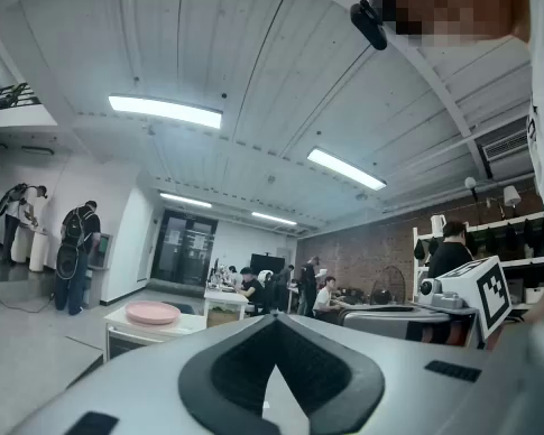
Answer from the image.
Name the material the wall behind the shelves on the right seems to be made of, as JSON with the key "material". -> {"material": "brick"}
Which one's nearer, the spot at (411, 292) or the spot at (144, 330)? -> the spot at (144, 330)
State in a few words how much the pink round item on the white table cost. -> Can't tell from the photo.
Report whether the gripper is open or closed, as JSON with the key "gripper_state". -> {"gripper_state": "open"}
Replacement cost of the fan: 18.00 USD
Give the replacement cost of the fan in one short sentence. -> The replacement cost of the fan is 18.00 USD.
